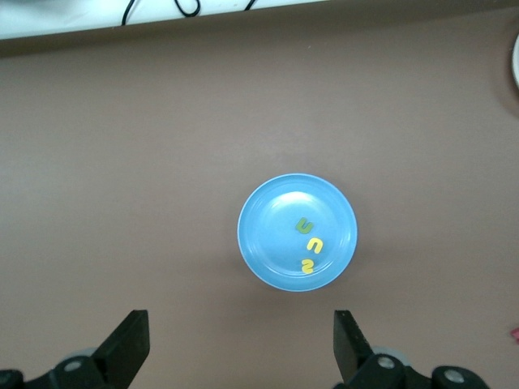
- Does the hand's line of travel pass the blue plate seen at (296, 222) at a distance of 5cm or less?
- nope
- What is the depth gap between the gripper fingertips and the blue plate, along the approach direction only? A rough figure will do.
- 38cm
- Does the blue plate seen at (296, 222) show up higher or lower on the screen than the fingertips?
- higher
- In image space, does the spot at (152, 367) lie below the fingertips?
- yep
